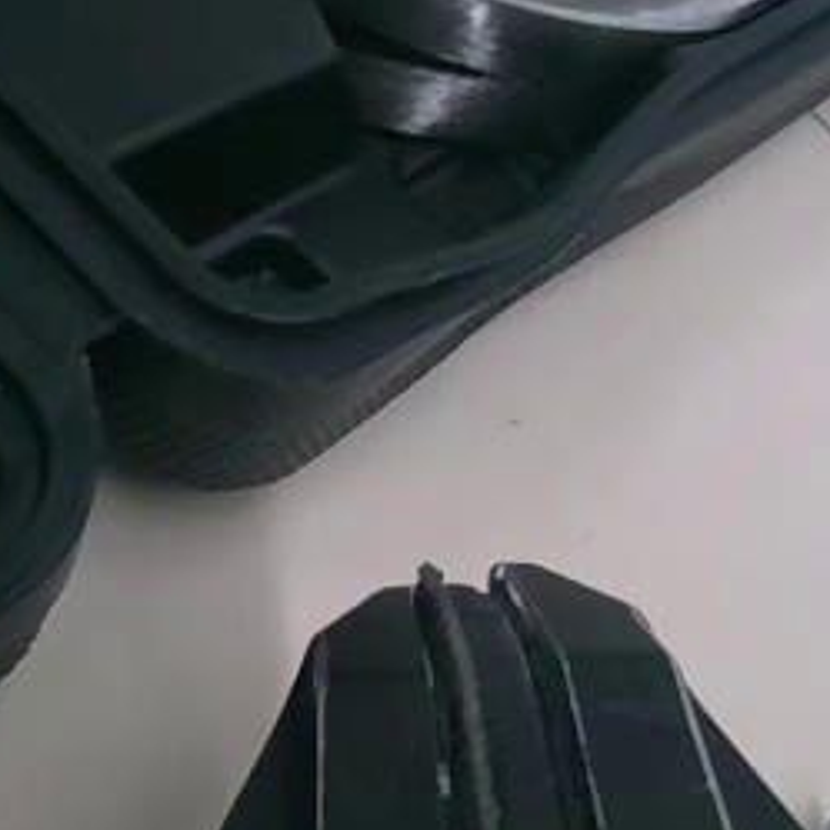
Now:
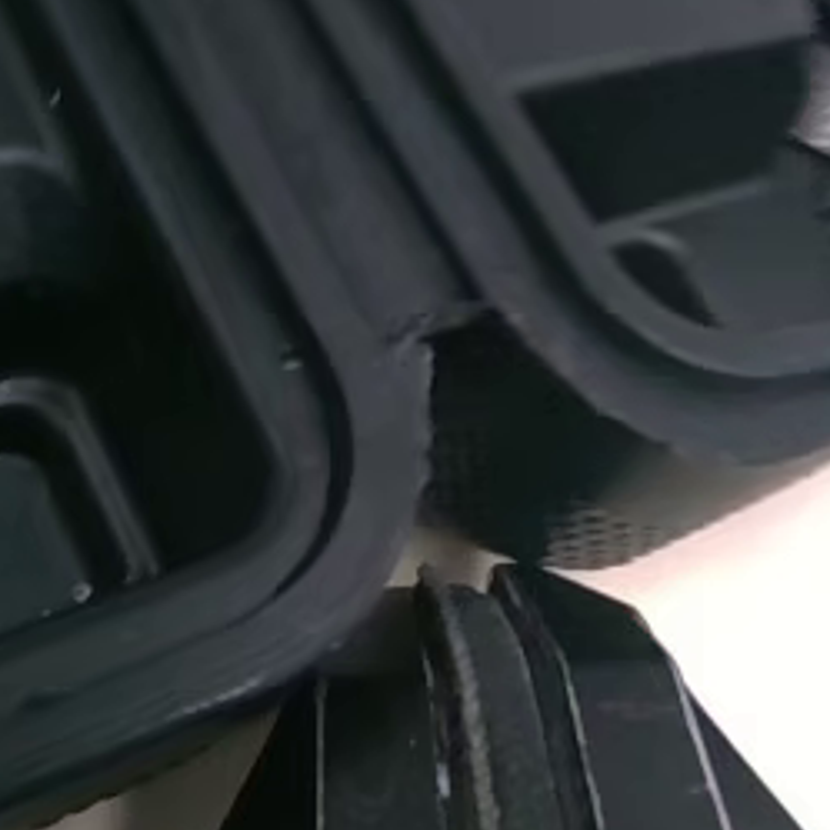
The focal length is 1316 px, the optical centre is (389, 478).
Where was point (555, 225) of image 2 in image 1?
[155, 250]
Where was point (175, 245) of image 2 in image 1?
out of view
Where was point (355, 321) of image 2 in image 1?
[34, 348]
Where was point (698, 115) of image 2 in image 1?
[271, 136]
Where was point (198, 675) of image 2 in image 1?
out of view
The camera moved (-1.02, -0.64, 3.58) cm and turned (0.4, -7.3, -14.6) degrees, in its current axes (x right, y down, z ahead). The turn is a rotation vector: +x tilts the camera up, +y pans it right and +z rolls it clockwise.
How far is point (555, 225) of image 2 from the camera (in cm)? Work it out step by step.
In image 1: (155, 250)
Lens distortion: small
Without the rotation = (155, 250) rotated by (-0.4, 7.3, 14.6) degrees = (386, 232)
Parallax in x = 386 - 555 = -169 px
Pixels from centre = 386 - 389 = -3 px
Depth = (focal length * move right - pixels from centre * move ahead) / parallax = (1316 * (-1.02) - (-3) * 3.58) / (-169) = (-1342.32 - (-10.74)) / (-169) = -1331.58 / (-169) = 7.9 cm
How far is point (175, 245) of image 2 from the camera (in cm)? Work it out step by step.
In image 1: out of view, so can't triangulate
Depth by eye ≈ 7.7 cm
